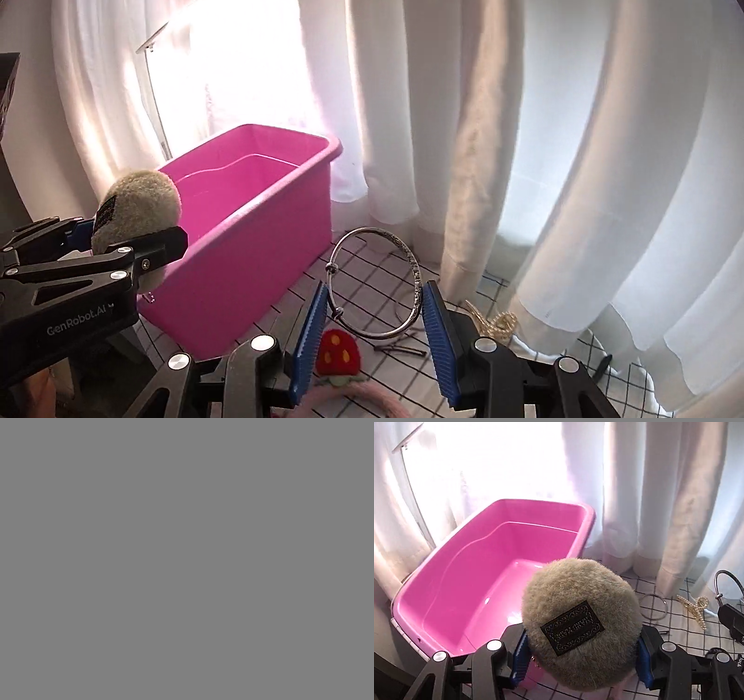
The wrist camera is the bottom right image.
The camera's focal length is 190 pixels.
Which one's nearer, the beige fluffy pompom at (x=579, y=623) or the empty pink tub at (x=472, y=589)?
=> the beige fluffy pompom
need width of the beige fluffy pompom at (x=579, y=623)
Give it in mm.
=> 17 mm
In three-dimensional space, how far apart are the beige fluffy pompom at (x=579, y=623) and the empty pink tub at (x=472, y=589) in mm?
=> 372 mm
